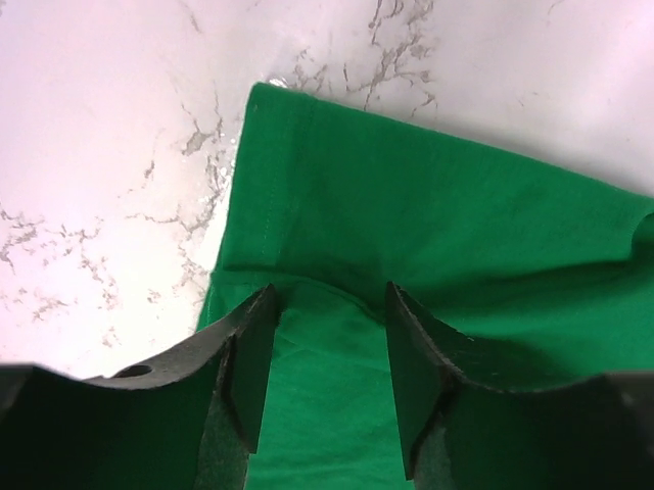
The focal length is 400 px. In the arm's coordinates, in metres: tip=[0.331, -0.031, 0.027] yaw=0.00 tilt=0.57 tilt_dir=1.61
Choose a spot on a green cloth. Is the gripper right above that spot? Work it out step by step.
Green cloth: at (521, 249)
Where the gripper would land: (328, 287)
Offset right in the image: about 0.074 m
Offset up in the image: about 0.015 m
Image right, in the arm's axes = (cos(yaw), sin(yaw)) = (cos(0.00), sin(0.00)) = (1.000, 0.000)
Image up, in the arm's axes = (-sin(yaw), cos(yaw)) = (0.000, 1.000)
Move = offset right * image right + offset up * image up = 0.074 * (1.000, 0.000) + 0.015 * (0.000, 1.000) = (0.074, 0.015) m
Goal = tip + move = (0.331, -0.031) + (0.074, 0.015) = (0.405, -0.016) m
Distance to move = sqrt(0.074^2 + 0.015^2) = 0.076 m
Lined up (within 0.02 m)? 0.076 >= 0.02, so no
